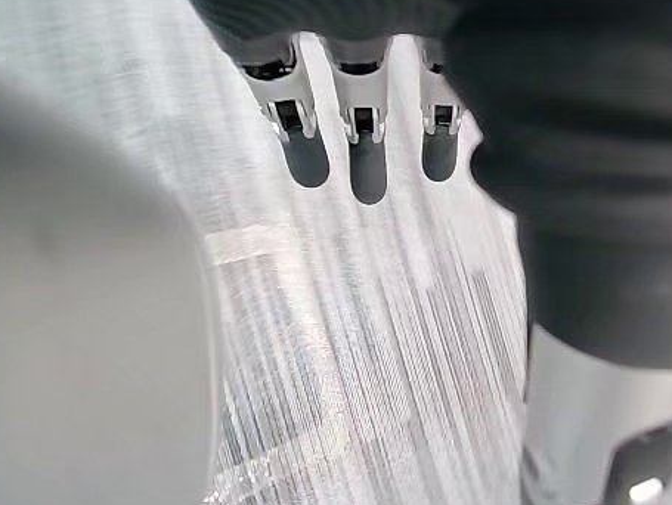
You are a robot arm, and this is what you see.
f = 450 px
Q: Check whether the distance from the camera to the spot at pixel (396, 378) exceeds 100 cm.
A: No
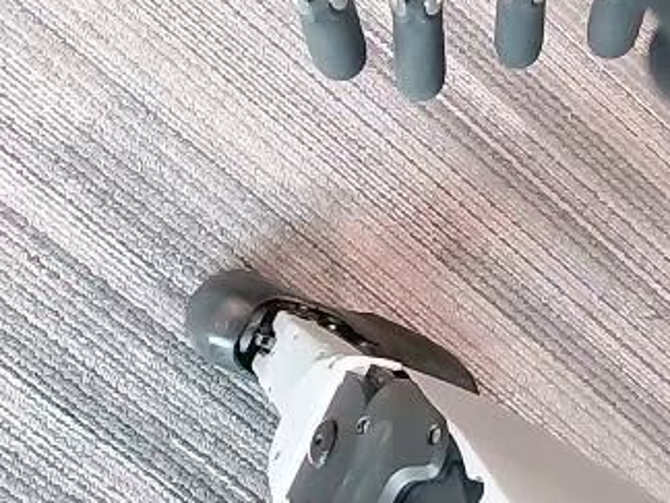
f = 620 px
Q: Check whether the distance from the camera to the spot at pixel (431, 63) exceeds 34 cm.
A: No
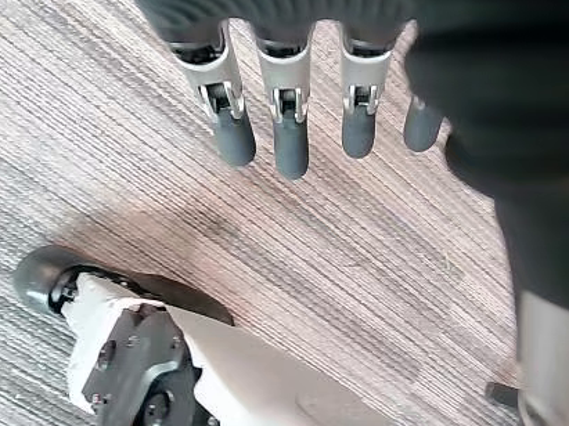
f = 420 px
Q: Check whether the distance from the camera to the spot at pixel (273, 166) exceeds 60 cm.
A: No
